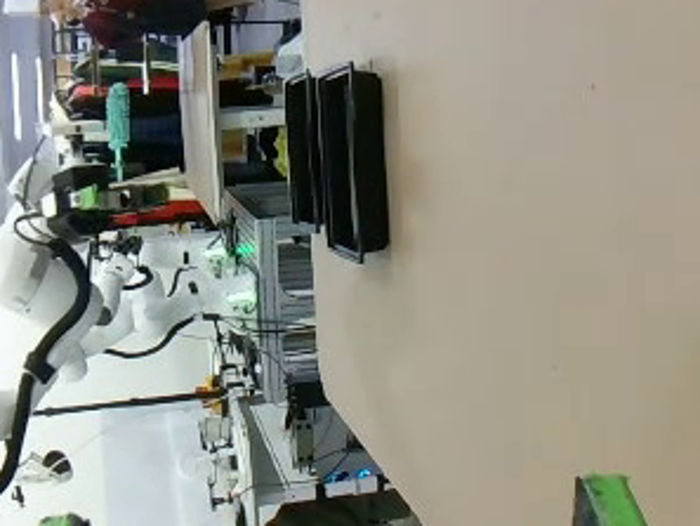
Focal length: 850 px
[request] Which is the more faraway one, pixel (432, 449) or pixel (220, 116)?
[reply] Pixel (220, 116).
[request] In this picture, how far from the camera is pixel (314, 489) (cm)?
[reply] 288.4 cm.
[request] What depth would a depth sensor at the camera report for pixel (350, 336) (cm)?
[reply] 96.9 cm.
[request] Estimate the depth separation of pixel (338, 470) relative to pixel (602, 83). (Unit: cm)
[reply] 297.8 cm.
[request] is the camera less than 40 cm away from pixel (418, 45)
(yes/no)
[reply] No.
